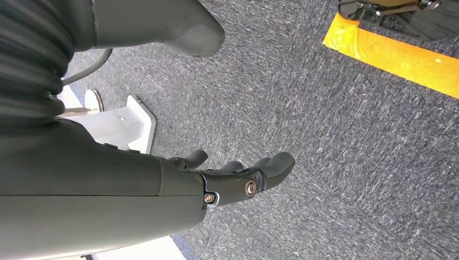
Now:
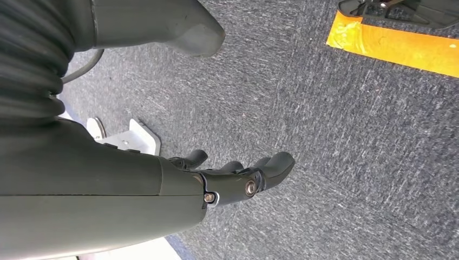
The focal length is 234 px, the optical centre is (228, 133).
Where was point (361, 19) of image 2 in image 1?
[358, 23]
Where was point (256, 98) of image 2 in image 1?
[251, 89]
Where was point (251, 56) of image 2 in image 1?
[250, 46]
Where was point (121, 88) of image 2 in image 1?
[121, 63]
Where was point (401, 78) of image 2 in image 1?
[387, 85]
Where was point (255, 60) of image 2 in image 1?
[254, 51]
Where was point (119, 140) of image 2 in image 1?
[116, 115]
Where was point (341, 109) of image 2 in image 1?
[329, 109]
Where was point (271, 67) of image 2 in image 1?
[268, 60]
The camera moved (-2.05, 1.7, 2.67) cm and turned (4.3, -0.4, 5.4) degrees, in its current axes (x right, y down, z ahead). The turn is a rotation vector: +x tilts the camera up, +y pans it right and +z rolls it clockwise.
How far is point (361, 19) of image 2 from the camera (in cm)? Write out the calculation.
Match in image 1: (358, 23)
Lens distortion: small
Without the rotation = (358, 23) rotated by (-4.3, 0.4, -5.4) degrees = (346, 32)
Disparity in x = 346 - 361 = -15 px
Pixels from centre = 346 - 228 = 118 px
Depth = (focal length · move right - pixels from centre · move ahead) / disparity = (234 · (-2.05) - 118 · 2.67) / (-15) = (-479.7 - 315.06) / (-15) = -794.76 / (-15) = 53.0 cm
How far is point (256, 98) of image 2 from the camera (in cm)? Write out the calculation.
Match in image 1: (251, 89)
Lens distortion: small
Without the rotation = (251, 89) rotated by (-4.3, 0.4, -5.4) degrees = (249, 105)
Disparity in x = 249 - 256 = -7 px, too small to triangulate
Depth ≈ 75.8 cm
